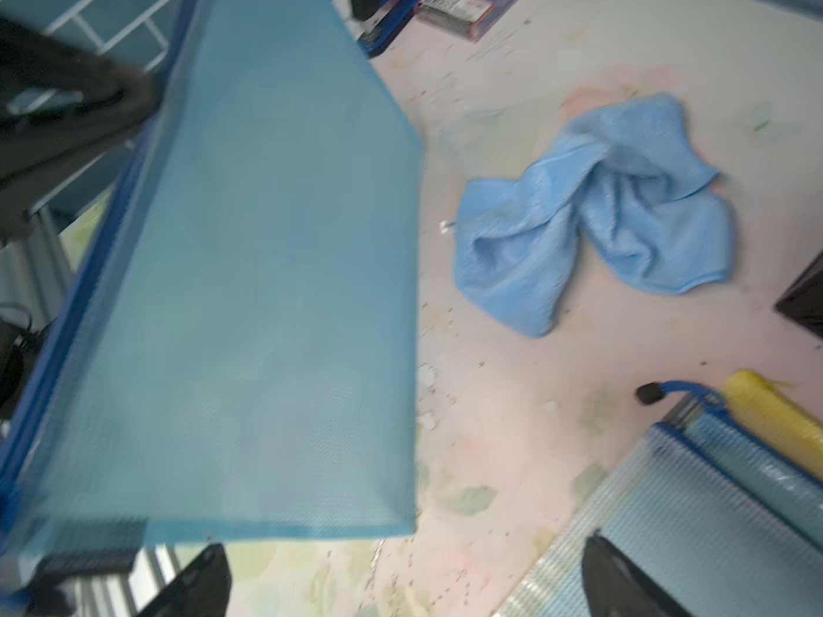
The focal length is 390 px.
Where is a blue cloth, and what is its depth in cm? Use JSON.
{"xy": [617, 181], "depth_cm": 30.8}
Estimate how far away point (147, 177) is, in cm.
15.0
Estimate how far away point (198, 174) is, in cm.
17.0
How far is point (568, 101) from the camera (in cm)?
39.2
